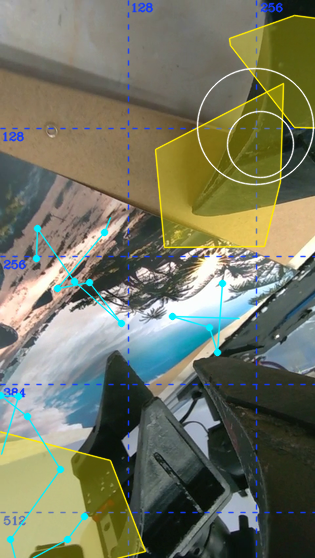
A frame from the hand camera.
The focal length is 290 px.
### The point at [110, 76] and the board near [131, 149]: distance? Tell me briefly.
About 1 inch, straight-line.

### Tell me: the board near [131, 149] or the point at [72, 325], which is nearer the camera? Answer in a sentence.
Pretty sure it's the board near [131, 149].

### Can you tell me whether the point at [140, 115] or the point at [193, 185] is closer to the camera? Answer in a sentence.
Pretty sure it's the point at [140, 115].

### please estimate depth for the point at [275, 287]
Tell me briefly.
About 11 inches from the camera.

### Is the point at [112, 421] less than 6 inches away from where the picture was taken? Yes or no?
no

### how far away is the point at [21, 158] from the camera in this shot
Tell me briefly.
Looks like 4 inches.

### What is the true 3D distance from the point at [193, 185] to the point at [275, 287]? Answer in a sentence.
That's roughly 7 inches.

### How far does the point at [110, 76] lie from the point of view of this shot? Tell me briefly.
Somewhere near 4 inches.

